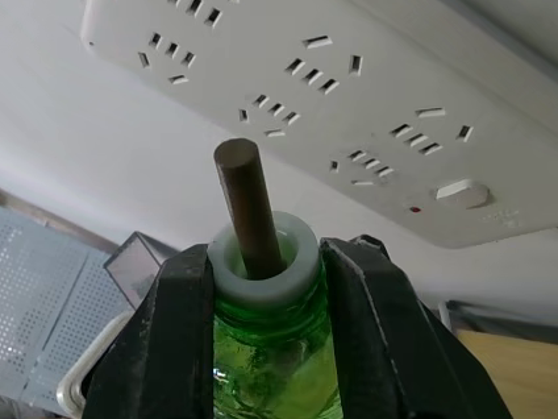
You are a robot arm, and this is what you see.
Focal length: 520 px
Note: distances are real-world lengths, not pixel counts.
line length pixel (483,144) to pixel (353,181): 0.061 m
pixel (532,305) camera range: 0.406 m
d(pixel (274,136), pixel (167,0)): 0.070 m
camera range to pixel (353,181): 0.217 m
